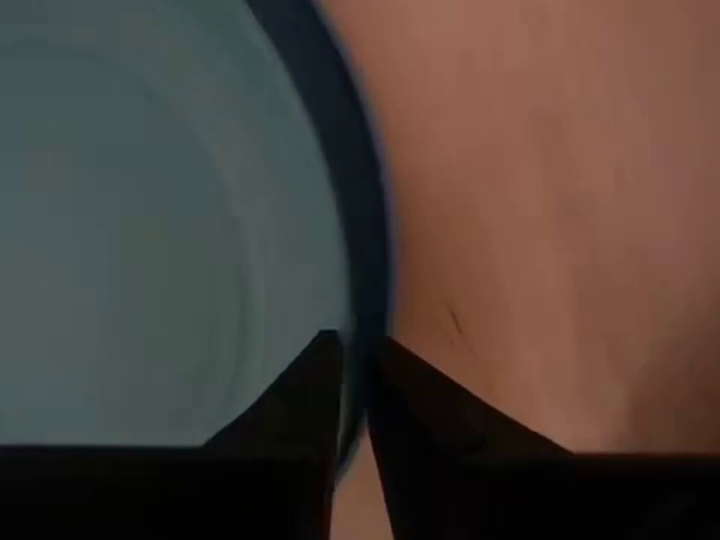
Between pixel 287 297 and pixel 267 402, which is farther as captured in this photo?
pixel 287 297

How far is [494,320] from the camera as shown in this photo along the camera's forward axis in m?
0.15

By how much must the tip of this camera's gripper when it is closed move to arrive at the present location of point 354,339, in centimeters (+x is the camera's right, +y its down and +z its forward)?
(-0.2, 0.1, 3.7)

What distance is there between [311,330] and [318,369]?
67mm

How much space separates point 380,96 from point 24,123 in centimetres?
12.1

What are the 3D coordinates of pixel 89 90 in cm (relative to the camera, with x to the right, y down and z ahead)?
(-8.9, -5.9, 15.2)

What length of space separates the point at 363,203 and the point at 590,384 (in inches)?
3.31

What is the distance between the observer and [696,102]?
0.446 feet

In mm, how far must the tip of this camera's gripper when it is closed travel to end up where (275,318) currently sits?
49

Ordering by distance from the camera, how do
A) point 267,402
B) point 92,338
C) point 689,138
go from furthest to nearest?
point 92,338 > point 689,138 > point 267,402

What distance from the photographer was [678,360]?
0.14 m

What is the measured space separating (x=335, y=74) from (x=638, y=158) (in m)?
0.09

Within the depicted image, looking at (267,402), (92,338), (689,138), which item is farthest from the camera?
(92,338)

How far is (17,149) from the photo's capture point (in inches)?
6.19

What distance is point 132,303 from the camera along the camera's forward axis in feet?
0.51

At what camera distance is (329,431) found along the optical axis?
2.55 inches

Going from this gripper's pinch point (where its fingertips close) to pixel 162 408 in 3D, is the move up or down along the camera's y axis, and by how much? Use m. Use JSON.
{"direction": "down", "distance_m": 0.027}

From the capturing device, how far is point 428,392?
7.6 cm

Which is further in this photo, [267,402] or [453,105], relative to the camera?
[453,105]

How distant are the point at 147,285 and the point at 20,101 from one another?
7.8 centimetres

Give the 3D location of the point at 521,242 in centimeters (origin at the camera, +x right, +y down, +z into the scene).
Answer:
(4.6, -0.8, 14.5)

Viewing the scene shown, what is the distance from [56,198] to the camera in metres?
0.16

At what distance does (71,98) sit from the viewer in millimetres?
153

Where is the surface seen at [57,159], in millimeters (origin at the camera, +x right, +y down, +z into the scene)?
(-103, -37, 155)

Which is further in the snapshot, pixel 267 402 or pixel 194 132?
pixel 194 132

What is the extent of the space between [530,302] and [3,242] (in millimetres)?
177

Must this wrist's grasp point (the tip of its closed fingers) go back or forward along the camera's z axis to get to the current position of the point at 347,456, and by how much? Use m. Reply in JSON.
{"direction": "forward", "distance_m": 0.038}
